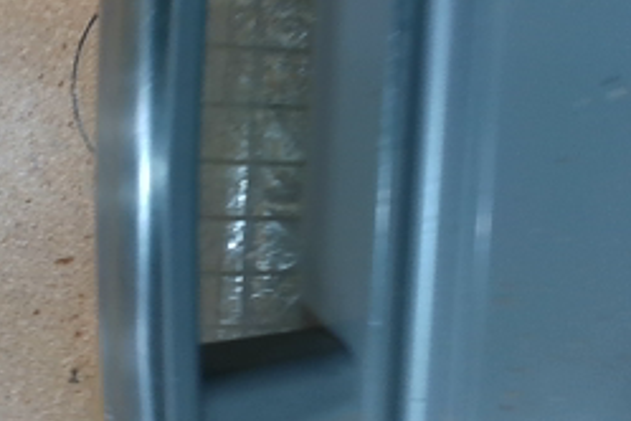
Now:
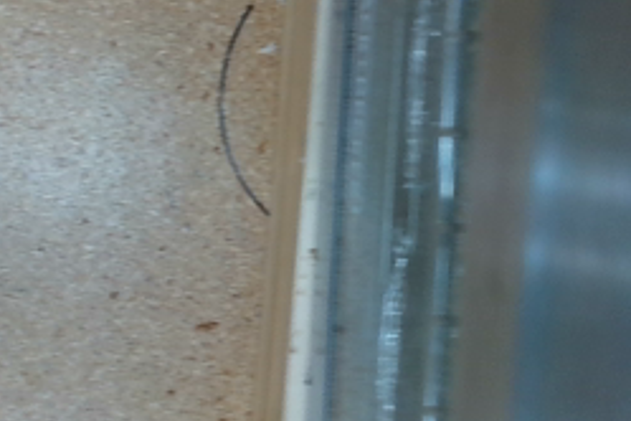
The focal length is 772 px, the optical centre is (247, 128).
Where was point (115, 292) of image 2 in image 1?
out of view
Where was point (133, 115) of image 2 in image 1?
[3, 98]
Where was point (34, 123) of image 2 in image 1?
out of view
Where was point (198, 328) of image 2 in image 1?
[58, 262]
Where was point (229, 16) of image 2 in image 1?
[78, 23]
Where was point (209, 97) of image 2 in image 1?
[63, 85]
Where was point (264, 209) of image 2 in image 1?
hidden
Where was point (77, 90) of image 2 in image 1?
out of view
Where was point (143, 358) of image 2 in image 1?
[14, 287]
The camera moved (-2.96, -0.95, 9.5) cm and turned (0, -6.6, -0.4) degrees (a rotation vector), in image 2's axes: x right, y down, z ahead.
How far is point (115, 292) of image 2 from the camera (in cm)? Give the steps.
In image 1: out of view, so can't triangulate
Estimated depth ~ 27.9 cm
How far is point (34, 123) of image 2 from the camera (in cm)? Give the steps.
In image 1: out of view, so can't triangulate
Estimated depth ~ 26.8 cm
